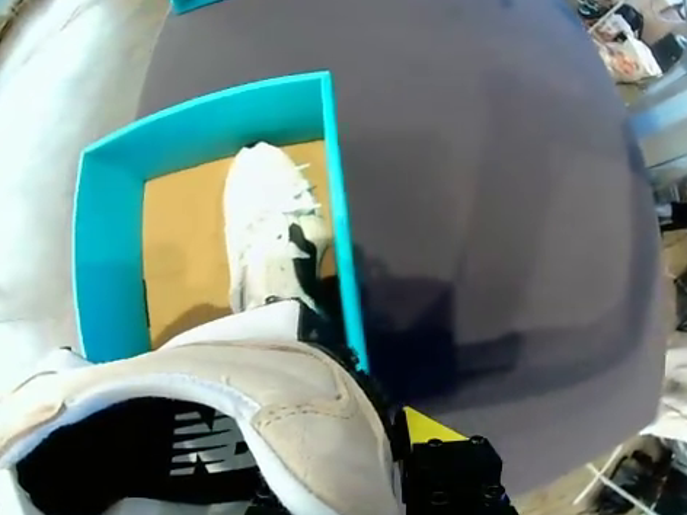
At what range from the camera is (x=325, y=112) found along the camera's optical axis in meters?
0.249

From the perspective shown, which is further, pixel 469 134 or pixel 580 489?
pixel 580 489

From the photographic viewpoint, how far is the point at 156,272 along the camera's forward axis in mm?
370

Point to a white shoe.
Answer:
(211,418)

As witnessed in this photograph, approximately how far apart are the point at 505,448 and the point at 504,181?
40.1 centimetres

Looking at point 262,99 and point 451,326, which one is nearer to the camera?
point 262,99

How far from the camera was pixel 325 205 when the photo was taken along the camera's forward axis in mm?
374

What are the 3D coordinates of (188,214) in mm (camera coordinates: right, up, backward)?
(-210, 62, -377)

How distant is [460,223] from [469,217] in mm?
16

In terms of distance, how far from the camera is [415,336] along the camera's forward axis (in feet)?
1.202

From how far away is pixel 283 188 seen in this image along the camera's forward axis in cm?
30.3

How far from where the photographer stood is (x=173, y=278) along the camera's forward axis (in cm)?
36.9

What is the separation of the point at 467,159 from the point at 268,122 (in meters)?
0.265

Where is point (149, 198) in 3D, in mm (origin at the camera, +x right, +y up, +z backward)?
(-284, 92, -379)

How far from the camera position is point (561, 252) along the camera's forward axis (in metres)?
0.376

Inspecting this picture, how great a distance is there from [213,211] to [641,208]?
0.741 meters

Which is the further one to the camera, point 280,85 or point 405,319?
point 405,319

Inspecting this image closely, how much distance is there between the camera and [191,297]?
367 mm
